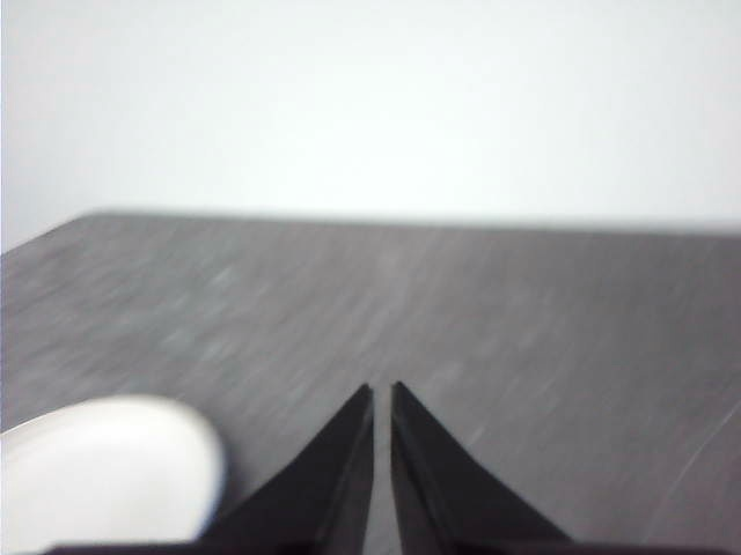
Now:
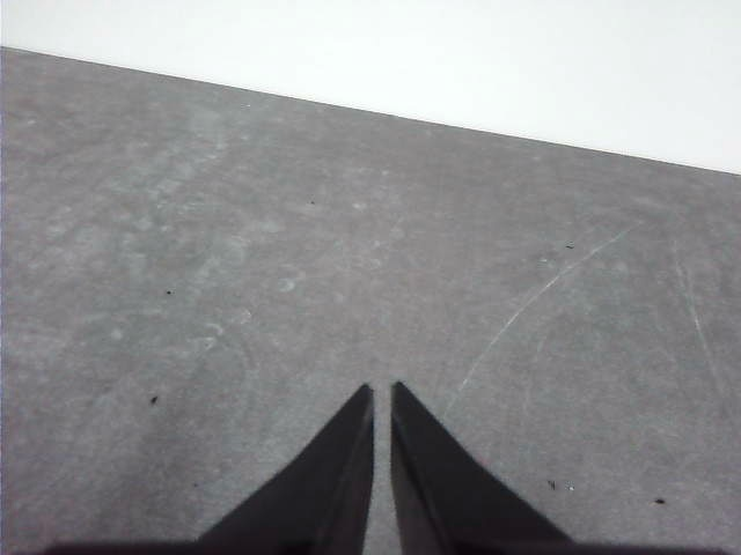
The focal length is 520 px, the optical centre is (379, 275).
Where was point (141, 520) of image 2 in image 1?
out of view
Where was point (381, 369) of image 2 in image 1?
[572, 518]
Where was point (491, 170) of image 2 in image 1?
[656, 279]
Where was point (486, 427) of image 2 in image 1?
out of view
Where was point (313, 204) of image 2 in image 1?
[488, 341]
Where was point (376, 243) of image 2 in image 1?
[550, 379]
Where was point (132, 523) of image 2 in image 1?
out of view
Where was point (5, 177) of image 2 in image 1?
[257, 345]
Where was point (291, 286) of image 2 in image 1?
[481, 432]
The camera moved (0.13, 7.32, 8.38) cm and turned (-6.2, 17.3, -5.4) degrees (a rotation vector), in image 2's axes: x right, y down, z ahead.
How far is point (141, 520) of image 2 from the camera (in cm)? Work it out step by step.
Same point in image 1: out of view, so can't triangulate
Estimated depth ≈ 20.7 cm
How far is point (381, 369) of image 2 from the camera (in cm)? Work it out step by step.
Same point in image 1: (572, 518)
Lens distortion: small
Without the rotation = (572, 518) rotated by (6.2, -17.3, 5.4) degrees = (384, 450)
Disparity in y = 450 - 369 = 81 px
Pixels from centre = 450 - 275 = 175 px
Depth = (focal length · move down - pixels from centre · move ahead) / disparity = (520 · 7.32 - 175 · 8.38) / 81 = (3806.4 - 1466.5) / 81 = 2339.9 / 81 = 28.9 cm
